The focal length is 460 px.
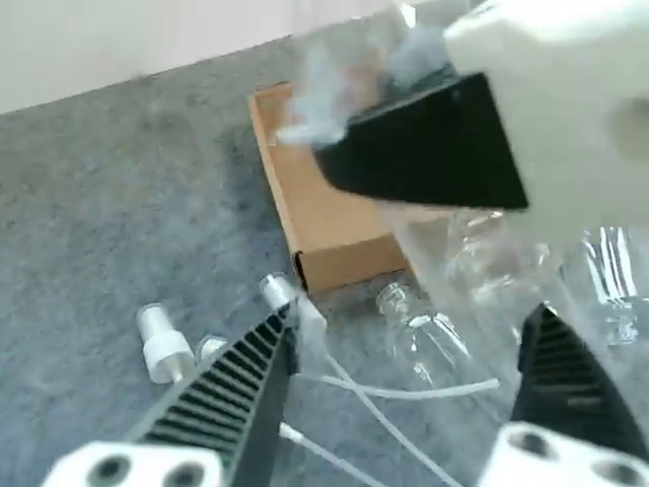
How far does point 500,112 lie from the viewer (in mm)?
76

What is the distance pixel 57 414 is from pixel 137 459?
20.1 cm

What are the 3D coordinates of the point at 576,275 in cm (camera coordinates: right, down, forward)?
(13.8, 1.7, 25.3)

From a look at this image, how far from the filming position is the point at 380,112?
0.300 feet

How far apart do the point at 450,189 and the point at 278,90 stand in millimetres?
258

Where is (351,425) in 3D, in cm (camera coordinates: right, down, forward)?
(1.3, 8.6, 21.7)

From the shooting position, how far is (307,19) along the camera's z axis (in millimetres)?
438

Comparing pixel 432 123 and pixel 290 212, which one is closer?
pixel 432 123

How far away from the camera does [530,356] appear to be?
0.101 metres

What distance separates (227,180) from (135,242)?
76 mm

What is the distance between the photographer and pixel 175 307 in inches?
10.50

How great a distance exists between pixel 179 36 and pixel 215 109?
0.292ft

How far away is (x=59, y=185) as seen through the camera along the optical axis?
1.127 ft

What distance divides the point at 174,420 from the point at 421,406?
159mm

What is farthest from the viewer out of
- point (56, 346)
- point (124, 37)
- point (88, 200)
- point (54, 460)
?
point (124, 37)

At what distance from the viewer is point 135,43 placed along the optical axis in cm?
40.5

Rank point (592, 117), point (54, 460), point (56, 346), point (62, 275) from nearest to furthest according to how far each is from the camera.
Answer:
point (592, 117), point (54, 460), point (56, 346), point (62, 275)

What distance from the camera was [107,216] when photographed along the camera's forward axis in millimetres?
318

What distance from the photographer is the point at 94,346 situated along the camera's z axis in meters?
0.257

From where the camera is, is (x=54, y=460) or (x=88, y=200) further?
(x=88, y=200)

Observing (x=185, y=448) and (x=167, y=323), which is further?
(x=167, y=323)

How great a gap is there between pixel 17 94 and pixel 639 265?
1.608 ft

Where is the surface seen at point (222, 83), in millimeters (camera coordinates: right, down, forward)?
(-89, -140, 404)
